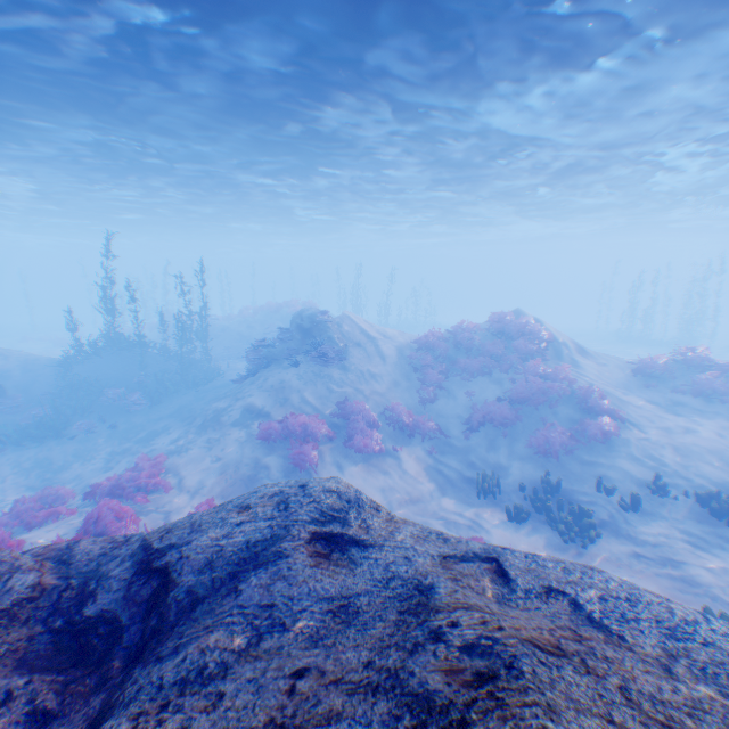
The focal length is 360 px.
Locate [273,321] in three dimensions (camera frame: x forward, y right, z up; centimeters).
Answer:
(3138, -779, 368)

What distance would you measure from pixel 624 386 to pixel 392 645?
57.5 feet

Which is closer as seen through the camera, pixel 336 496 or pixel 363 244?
pixel 336 496

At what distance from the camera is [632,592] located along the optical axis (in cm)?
402

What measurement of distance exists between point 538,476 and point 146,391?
20.1m

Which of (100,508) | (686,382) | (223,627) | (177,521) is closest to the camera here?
(223,627)

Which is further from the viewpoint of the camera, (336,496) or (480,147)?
(480,147)

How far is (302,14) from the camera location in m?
9.13

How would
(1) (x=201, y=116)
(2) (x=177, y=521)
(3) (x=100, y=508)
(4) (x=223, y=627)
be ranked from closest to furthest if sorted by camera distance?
(4) (x=223, y=627) < (2) (x=177, y=521) < (3) (x=100, y=508) < (1) (x=201, y=116)

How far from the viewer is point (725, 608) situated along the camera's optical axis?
743 cm

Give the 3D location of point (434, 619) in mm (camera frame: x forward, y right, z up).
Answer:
(3221, 619, -2249)

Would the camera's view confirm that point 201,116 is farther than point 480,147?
No

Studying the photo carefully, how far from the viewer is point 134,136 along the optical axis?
16750mm

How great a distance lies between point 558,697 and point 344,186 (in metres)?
27.7

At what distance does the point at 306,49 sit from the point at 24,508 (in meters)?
15.7

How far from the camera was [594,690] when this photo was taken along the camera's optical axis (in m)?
2.49

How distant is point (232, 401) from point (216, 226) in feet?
115

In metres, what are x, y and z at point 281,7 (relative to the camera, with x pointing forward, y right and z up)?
(8.91, -2.02, 8.73)

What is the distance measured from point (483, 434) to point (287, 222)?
116 feet

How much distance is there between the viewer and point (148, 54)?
10719mm

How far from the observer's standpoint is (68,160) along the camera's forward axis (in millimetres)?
20016

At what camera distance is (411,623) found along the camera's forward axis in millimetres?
3229

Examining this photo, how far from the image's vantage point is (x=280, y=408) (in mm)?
15164
